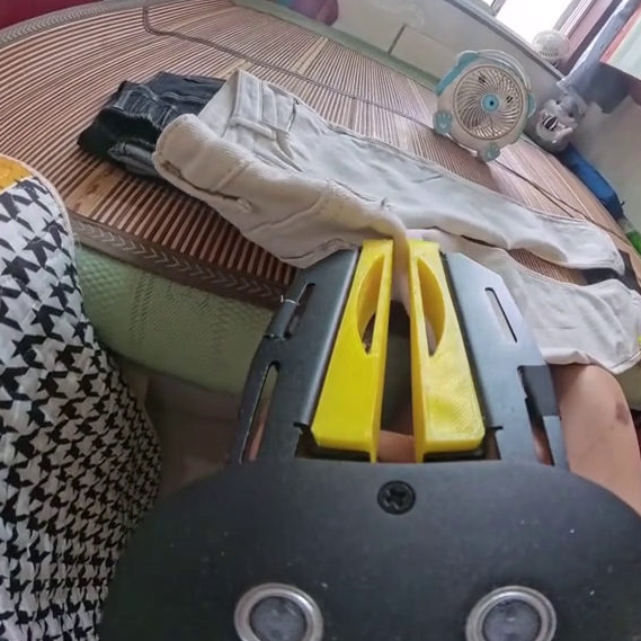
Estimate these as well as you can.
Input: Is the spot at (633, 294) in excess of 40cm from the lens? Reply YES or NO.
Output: YES
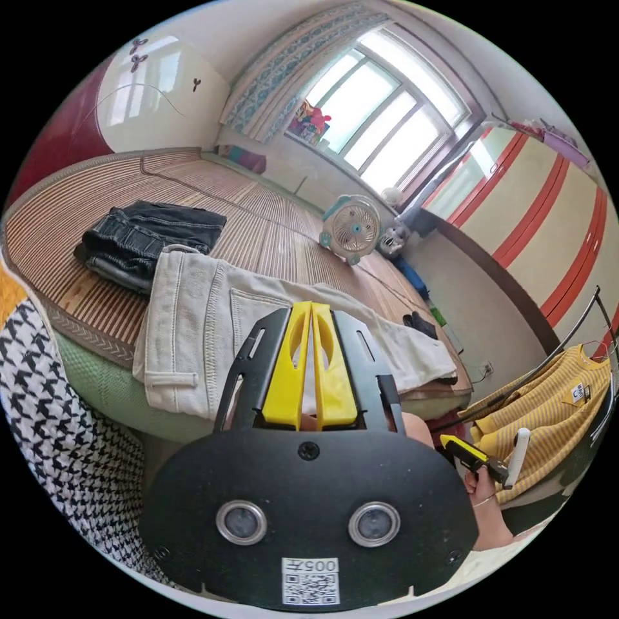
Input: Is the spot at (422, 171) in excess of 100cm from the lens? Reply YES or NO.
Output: YES
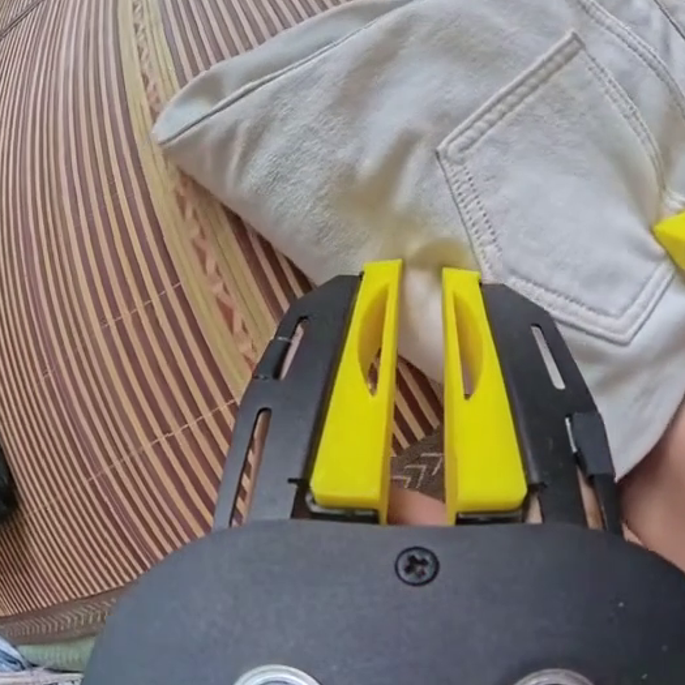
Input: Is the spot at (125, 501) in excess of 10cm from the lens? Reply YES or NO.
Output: YES
